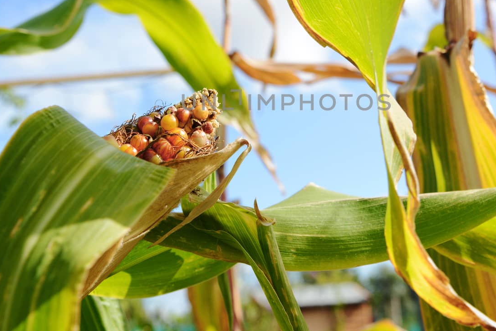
Measured from the camera, the corn cob is 49.3 centimeters away.
From the lens, the surface at <40, 226> is about 37.6 centimeters away.
Taking depth into account, the sunlit leaf at <299, 235> and the corn cob at <171, 130> are 11.7 centimeters apart.
The surface at <2, 213> lies at roughly 38.1 centimeters from the camera.
